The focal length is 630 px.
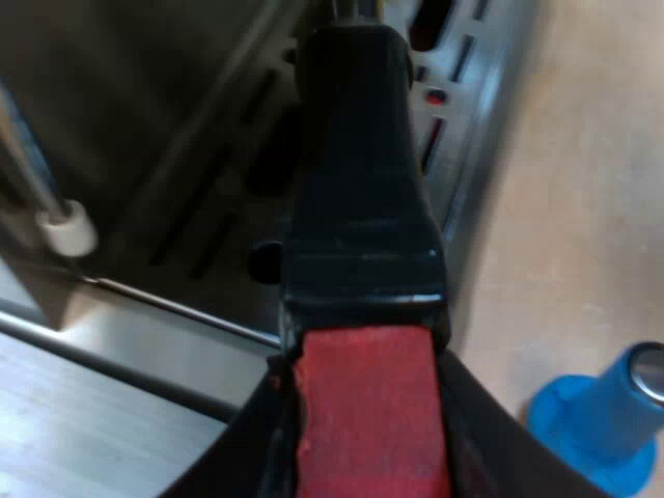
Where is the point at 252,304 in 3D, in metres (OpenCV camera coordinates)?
(-0.031, 0.014, 0.221)

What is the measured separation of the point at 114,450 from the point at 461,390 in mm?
137

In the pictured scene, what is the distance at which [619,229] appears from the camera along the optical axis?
321mm

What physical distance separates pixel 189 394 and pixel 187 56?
0.435 ft

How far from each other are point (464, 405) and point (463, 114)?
0.210 meters

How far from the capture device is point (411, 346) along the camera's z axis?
9.4cm

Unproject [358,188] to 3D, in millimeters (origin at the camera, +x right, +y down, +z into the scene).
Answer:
(3, -13, 110)

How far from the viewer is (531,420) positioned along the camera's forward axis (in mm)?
251

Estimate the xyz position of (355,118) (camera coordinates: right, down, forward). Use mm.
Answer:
(3, -29, 123)

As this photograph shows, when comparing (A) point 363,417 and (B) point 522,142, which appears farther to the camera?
(B) point 522,142

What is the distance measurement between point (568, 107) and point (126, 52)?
0.261 m

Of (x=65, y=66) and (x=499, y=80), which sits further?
(x=499, y=80)

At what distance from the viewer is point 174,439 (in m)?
0.198

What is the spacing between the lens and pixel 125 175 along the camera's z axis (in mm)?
229

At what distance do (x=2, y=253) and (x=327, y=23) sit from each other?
4.63 inches

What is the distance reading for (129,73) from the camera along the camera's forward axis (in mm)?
215

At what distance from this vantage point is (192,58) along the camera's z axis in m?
0.255

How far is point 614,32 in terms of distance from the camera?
1.362 feet

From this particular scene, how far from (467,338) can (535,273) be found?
0.052 meters

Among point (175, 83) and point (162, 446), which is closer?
point (162, 446)

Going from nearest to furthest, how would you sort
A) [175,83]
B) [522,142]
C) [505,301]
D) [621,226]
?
1. [175,83]
2. [505,301]
3. [621,226]
4. [522,142]

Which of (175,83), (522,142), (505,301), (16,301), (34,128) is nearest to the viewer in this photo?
(34,128)

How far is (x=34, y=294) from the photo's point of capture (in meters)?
0.203
